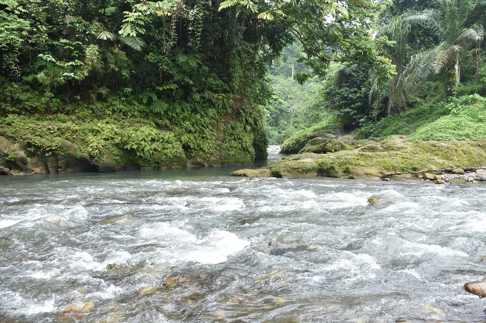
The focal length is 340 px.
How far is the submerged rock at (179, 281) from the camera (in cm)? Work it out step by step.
Endpoints: (163, 285), (191, 278)
Physical span ≈ 26.0 cm
Span in the image = √((191 − 163)² + (285 − 278)²) = 29 px
Distance = focal length × physical span ÷ span in the image = 340 × 26.0 ÷ 29 = 304.8 cm
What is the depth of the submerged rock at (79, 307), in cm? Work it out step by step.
Endpoints: (61, 312), (94, 305)
Physical span ≈ 25.3 cm
Span in the image = √((94 − 61)² + (312 − 305)²) = 34 px
Distance = focal length × physical span ÷ span in the image = 340 × 25.3 ÷ 34 = 253.0 cm
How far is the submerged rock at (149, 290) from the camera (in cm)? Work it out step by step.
Endpoints: (138, 292), (157, 288)
Physical span ≈ 16.4 cm
Span in the image = √((157 − 138)² + (292 − 288)²) = 19 px
Distance = focal length × physical span ÷ span in the image = 340 × 16.4 ÷ 19 = 293.5 cm
